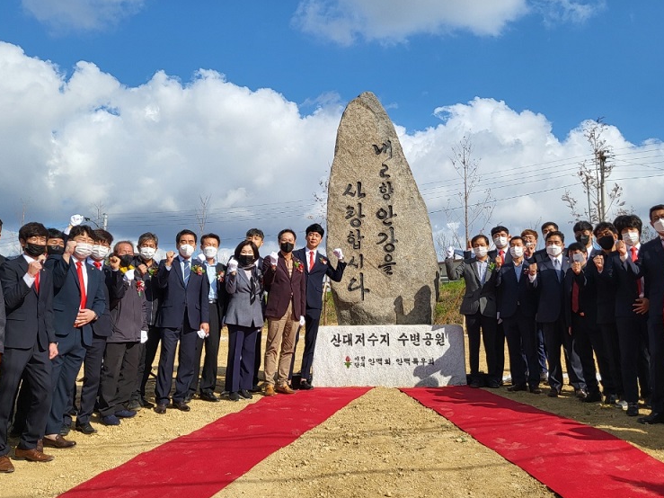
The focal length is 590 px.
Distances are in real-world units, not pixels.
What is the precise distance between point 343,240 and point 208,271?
5.83ft

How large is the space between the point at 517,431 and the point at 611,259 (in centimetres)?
186

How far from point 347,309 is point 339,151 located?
1999mm

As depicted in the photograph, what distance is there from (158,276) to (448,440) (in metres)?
3.15

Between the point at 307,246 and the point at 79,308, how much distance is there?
108 inches

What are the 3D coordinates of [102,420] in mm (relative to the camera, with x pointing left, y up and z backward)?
(2015, -1506, -5356)

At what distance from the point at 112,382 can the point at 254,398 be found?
4.75 ft

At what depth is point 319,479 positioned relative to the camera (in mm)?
3537

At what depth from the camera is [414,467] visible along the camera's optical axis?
12.1ft

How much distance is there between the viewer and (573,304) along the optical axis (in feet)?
18.8

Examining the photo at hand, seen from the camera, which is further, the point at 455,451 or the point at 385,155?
the point at 385,155

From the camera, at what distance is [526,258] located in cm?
659

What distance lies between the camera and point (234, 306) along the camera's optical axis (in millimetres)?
6109

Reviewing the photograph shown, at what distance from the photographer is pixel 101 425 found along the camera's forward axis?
526 centimetres

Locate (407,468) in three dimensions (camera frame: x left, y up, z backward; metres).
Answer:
(-0.47, -1.35, -3.67)

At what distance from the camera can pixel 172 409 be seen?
19.2 ft

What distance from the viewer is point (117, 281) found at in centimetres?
538

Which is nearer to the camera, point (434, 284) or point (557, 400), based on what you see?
point (557, 400)

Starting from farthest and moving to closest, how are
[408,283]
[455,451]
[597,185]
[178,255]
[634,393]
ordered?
[597,185] → [408,283] → [178,255] → [634,393] → [455,451]

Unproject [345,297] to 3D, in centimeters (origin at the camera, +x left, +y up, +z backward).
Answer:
(-17, -60, -724)

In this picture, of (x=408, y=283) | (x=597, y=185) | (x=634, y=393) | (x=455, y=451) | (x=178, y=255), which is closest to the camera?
(x=455, y=451)

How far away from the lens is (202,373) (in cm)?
665

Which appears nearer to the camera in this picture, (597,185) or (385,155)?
(385,155)
